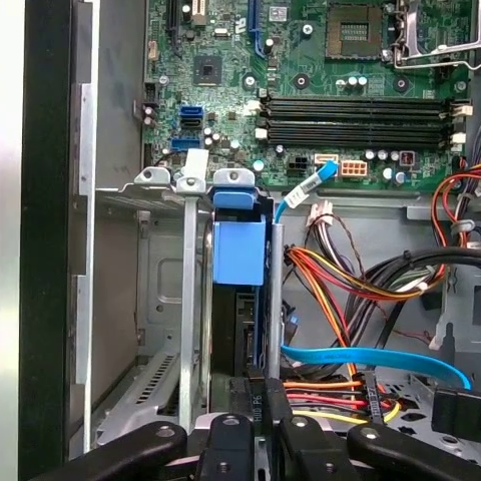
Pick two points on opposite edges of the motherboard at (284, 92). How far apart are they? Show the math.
Actual size ≈ 24.1 cm
Edges: (145, 89), (466, 97)
Apparent size = √((466 − 145)² + (97 − 89)²) = 321 px
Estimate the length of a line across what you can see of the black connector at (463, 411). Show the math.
Actual size ≈ 1.5 cm
Edges: (458, 437), (468, 390)
Apparent size = √((468 − 458)² + (437 − 390)²) = 48 px
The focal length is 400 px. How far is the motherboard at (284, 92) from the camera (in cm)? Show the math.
Depth = focal length × actual size / apparent size = 400 × 24.1 / 321 = 30.0 cm
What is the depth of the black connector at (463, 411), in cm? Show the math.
Depth = focal length × actual size / apparent size = 400 × 1.5 / 48 = 12.5 cm
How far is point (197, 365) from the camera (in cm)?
17.3
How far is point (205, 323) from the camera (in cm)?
17.3
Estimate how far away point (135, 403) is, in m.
0.214
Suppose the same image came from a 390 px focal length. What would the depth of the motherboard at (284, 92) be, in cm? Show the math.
Depth = focal length × actual size / apparent size = 390 × 24.1 / 321 = 29.3 cm
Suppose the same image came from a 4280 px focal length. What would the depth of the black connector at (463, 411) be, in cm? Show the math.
Depth = focal length × actual size / apparent size = 4280 × 1.5 / 48 = 133.8 cm
